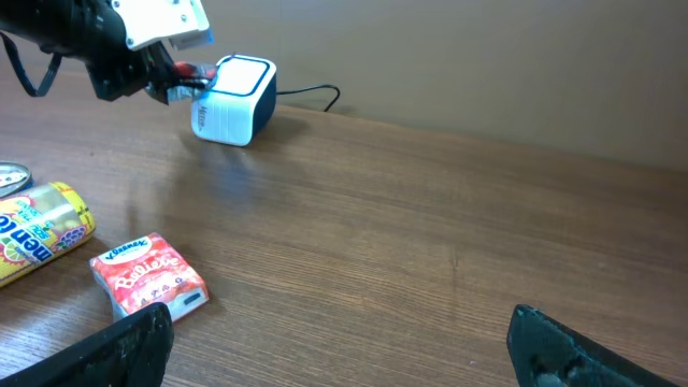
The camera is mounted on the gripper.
Give the straight-line distance between the pale yellow container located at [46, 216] and the tool tip. I need it in cm.

about 28.4 cm

